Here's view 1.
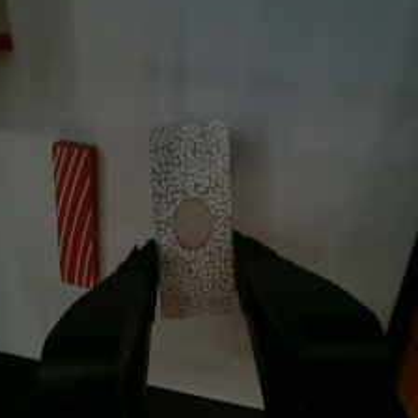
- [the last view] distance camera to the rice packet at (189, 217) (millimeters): 132
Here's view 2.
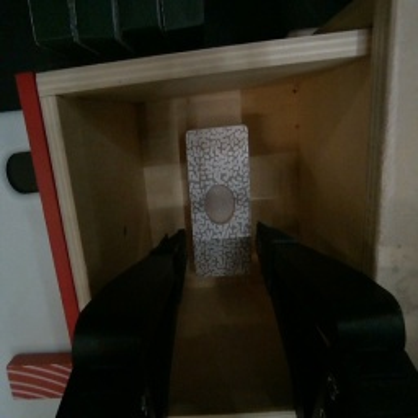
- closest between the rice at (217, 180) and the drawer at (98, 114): drawer
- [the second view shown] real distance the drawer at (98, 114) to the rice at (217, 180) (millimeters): 68
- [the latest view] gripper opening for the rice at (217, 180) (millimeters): 34
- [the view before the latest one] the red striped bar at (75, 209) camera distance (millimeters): 196
